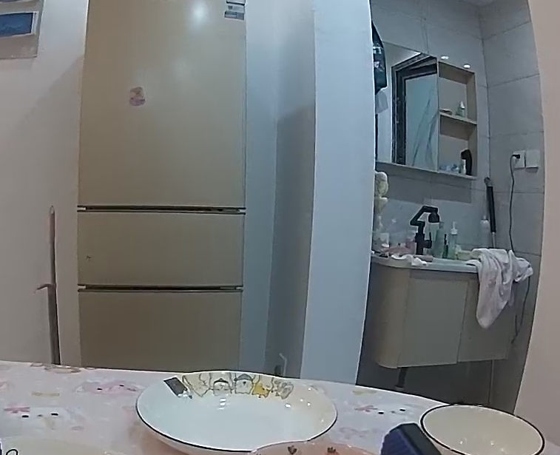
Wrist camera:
Can you tell how far the surface at 268,13 is from the camera?

I'd estimate 1.97 meters.

Does the surface at 353,376 or the surface at 254,234 sit farther from the camera?

The surface at 254,234, by depth.

What is the distance between the camera and the surface at 311,302?

Roughly 1.58 meters from the viewpoint.

Is the surface at 208,229 or is the surface at 352,225 the farther one from the camera?

Farther: the surface at 352,225

Report the depth value at the surface at 146,6.

The surface at 146,6 sits about 1.31 meters away.

In the actual world, the surface at 353,376 is how far from the surface at 254,234?

I get 0.73 meters.

I want to know how far the surface at 268,13 is from the surface at 352,225.

I get 1.09 meters.

Estimate the real-world distance between the surface at 311,302 and the surface at 146,6.

About 1.15 meters apart.

